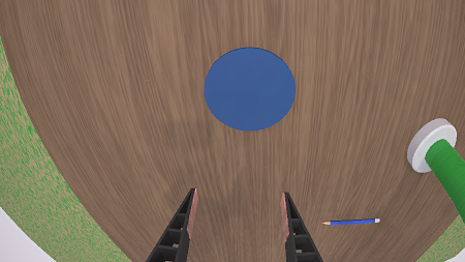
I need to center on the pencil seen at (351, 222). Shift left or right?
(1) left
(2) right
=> (2) right
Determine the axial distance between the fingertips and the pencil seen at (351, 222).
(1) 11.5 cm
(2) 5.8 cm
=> (1) 11.5 cm
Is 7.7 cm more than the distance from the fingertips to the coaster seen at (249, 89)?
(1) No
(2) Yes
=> (1) No
